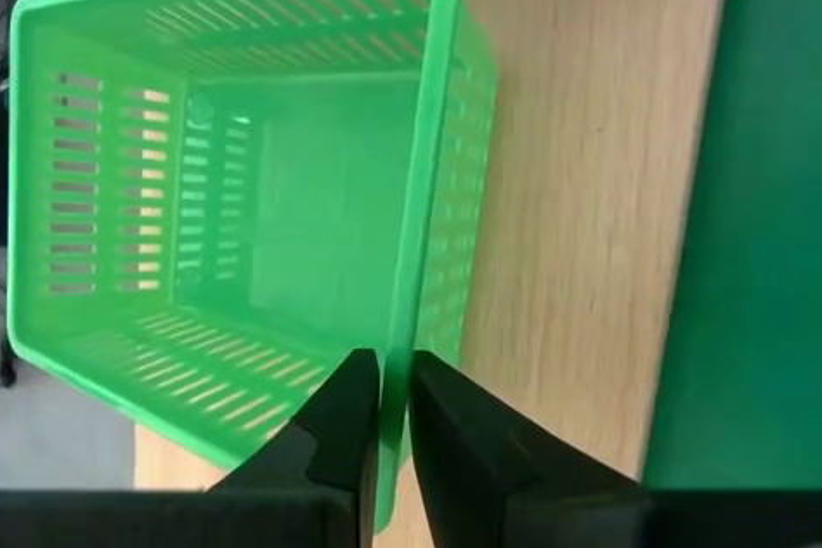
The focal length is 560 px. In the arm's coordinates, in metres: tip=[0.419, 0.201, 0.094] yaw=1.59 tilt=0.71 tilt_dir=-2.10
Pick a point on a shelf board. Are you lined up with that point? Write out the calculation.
Shelf board: at (580, 228)
Spot straight below the gripper: (496, 353)
Error right in the picture ≈ 0.023 m
Error up in the picture ≈ 0.033 m
Picture right, in the arm's axes = (cos(yaw), sin(yaw)) = (cos(1.59), sin(1.59)) = (-0.019, 1.000)
Picture up, in the arm's axes = (-sin(yaw), cos(yaw)) = (-1.000, -0.019)
Move = error right · picture right + error up · picture up = 0.023 · (-0.019, 1.000) + 0.033 · (-1.000, -0.019) = (-0.033, 0.022) m
Goal = tip + move = (0.419, 0.201) + (-0.033, 0.022) = (0.386, 0.223) m
Distance to move = √((-0.033)² + 0.022²) = 0.040 m
Lined up (within 0.02 m)? 0.040 ≥ 0.02, so no
